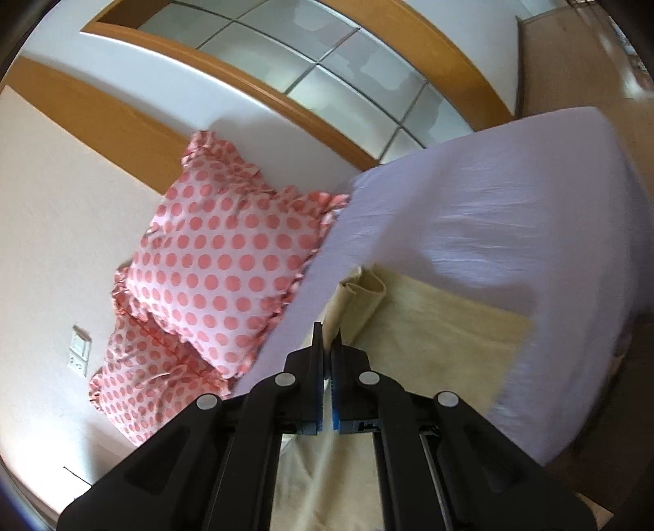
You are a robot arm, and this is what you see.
**Which of these is closer to the viewer: the surface at (487,340) or the surface at (195,408)? Answer in JSON.**
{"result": "surface at (195,408)"}

**Tell me if the surface at (270,340) is nearer to the camera than 8.9 inches. Answer in JSON.**
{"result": false}

**I want to know how far the surface at (399,129) is from the camera. Give it in inches. Answer in JSON.**
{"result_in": 42.6}

**What's the distance from my viewpoint to the surface at (399,121) in inches? Answer in JSON.**
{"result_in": 42.2}

**Is the surface at (339,418) nearer to the camera than the surface at (368,163), or the other way round? Answer in JSON.**
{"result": "surface at (339,418)"}

